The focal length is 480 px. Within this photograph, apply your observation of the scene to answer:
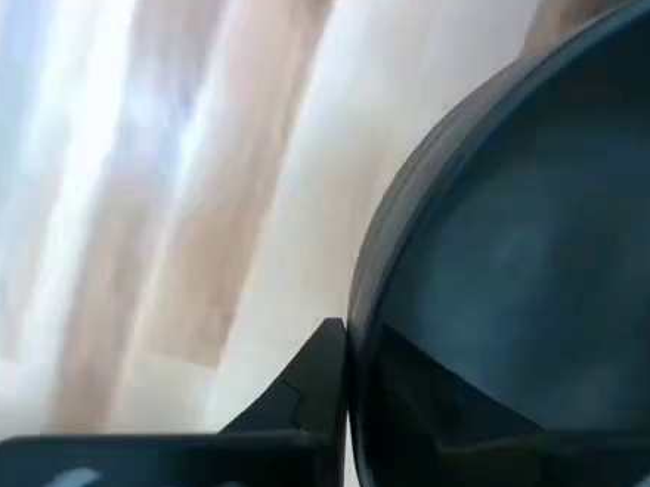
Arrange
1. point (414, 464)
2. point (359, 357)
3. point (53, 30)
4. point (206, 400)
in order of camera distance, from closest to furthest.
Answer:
1. point (414, 464)
2. point (359, 357)
3. point (53, 30)
4. point (206, 400)

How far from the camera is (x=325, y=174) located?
8.52 inches

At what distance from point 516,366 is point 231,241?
0.430ft

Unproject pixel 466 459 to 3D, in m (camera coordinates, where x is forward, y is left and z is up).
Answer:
(0.050, -0.015, -0.023)

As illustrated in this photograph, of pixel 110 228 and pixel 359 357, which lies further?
pixel 110 228

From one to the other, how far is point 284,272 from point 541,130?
0.434 ft

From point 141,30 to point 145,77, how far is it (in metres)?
0.019

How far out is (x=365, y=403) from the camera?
89 millimetres

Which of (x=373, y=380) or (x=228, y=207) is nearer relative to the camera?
(x=373, y=380)

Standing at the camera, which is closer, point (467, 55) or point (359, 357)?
point (359, 357)

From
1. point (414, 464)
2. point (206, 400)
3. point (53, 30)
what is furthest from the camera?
point (206, 400)

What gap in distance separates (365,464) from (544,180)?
0.081 m

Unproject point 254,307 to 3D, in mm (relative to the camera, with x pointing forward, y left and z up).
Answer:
(221, 33, -30)

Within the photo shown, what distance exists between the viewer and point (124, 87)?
0.659 ft

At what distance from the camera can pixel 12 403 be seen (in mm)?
213

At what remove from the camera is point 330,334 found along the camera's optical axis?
3.73 inches

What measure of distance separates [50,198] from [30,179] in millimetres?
12

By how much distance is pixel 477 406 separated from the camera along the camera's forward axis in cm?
6.5

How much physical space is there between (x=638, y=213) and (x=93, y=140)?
0.200 metres

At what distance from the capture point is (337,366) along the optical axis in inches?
3.09

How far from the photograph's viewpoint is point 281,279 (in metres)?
0.220

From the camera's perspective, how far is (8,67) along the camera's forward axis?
19.4 centimetres

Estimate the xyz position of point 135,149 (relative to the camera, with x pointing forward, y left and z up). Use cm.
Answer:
(20.5, 8.3, 4.1)
